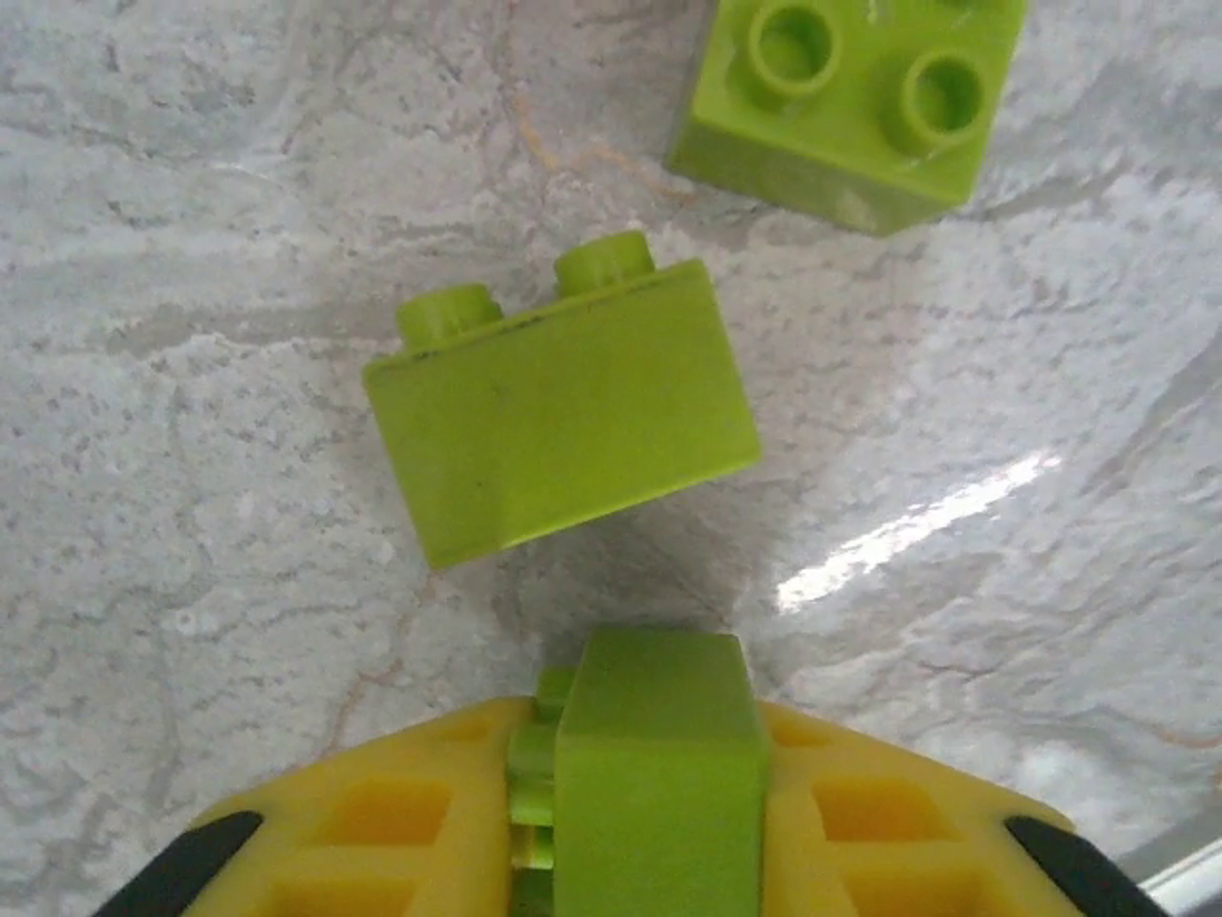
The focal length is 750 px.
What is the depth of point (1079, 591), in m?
0.106
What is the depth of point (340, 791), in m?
0.068
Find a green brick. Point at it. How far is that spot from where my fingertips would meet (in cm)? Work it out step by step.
Where the fingertips would meet: pixel (630, 741), depth ≈ 9.3 cm
Green brick: pixel (846, 113), depth ≈ 7.7 cm
Ahead = object depth - fingertip depth = 7.7 - 9.3 = -1.6 cm
Right of the fingertips ≈ 2.2 cm
Down from the fingertips ≈ -7.1 cm
Distance = √(ahead² + right² + down²) = √((-1.6)² + 2.2² + (-7.1)²) = 7.6 cm
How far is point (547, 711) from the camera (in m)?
0.087
